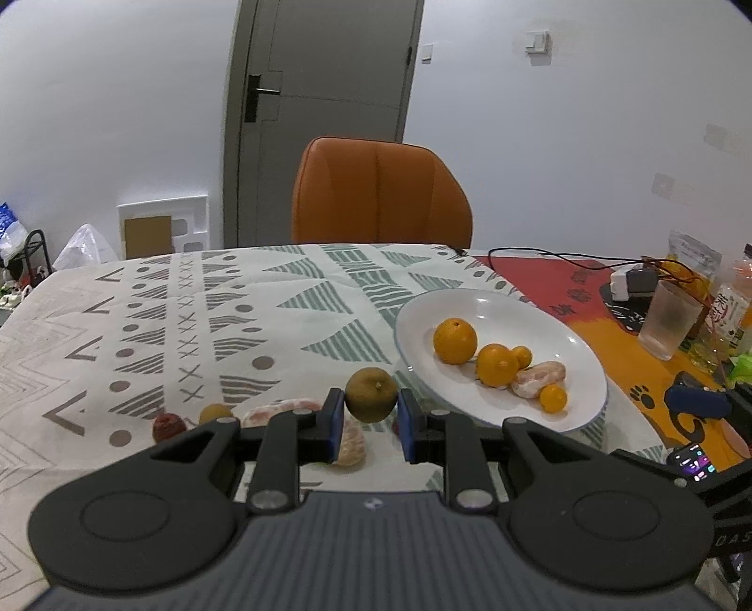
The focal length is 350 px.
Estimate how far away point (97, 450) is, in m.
0.176
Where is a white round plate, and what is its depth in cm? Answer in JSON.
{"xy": [583, 348], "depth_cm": 31.4}
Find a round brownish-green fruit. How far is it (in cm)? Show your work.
Location: (372, 394)
Edge pixels: (351, 414), (390, 375)
Apparent size = √((390 - 351)² + (414 - 375)²) = 55 px
Real size ≈ 2.3 cm
Distance = focal length × real size / apparent size = 350 × 2.3 / 55 = 14.6 cm
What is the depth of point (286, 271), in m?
0.430
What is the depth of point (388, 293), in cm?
42.1
